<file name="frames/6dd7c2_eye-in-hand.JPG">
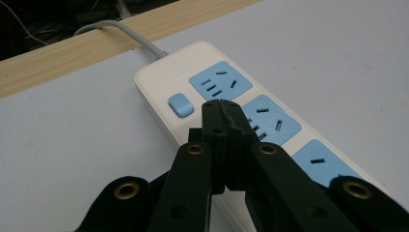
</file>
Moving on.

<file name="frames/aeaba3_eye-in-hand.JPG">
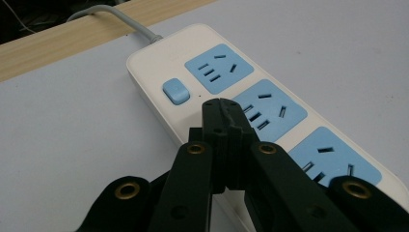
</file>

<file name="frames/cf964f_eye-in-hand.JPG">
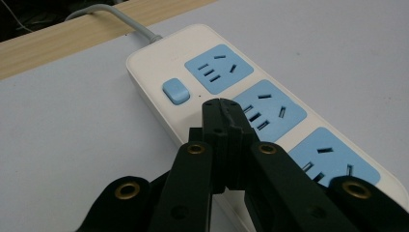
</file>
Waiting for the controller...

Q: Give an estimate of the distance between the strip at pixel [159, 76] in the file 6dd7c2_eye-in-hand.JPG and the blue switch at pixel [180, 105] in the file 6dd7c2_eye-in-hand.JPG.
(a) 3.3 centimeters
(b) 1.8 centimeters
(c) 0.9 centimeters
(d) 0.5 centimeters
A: (a)
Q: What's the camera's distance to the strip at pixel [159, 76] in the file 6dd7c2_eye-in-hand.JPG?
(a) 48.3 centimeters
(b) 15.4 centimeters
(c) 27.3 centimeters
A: (b)
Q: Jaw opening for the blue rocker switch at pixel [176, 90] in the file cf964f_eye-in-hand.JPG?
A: 1.1 centimeters
